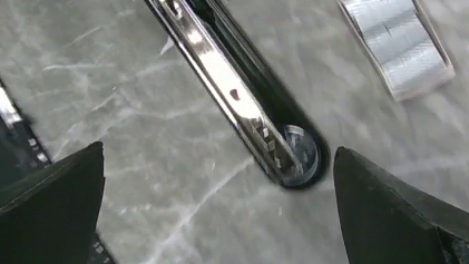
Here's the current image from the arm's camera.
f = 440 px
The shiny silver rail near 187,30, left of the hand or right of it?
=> left
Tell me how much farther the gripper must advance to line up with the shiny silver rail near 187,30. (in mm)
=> 91
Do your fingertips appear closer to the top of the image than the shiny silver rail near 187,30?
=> no
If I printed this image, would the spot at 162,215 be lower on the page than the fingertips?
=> yes
